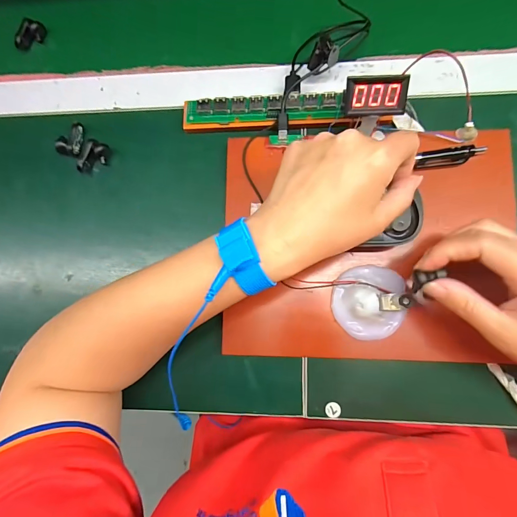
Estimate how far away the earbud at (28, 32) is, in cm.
36.8
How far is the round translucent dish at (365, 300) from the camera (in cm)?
28.3
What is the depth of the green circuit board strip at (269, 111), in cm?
31.8
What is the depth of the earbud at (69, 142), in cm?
34.3
